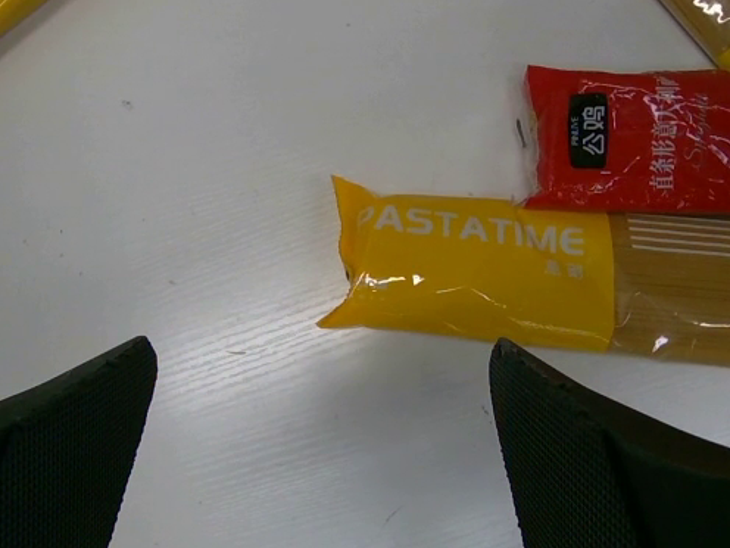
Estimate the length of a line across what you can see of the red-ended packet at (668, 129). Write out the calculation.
Physical size ≈ 7.4 cm
Edges: (667, 210), (670, 72)
Size in pixels = sqrt((670 - 667)^2 + (210 - 72)^2) = 138 px
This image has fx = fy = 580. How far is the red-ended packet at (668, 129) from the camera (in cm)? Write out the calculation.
Depth = focal length * physical size / size in pixels = 580 * 7.4 / 138 = 31.1 cm
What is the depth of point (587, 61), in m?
0.344
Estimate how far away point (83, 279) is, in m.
0.345
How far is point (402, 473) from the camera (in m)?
0.325
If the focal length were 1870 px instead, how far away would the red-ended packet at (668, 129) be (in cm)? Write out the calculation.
Depth = focal length * physical size / size in pixels = 1870 * 7.4 / 138 = 100.3 cm
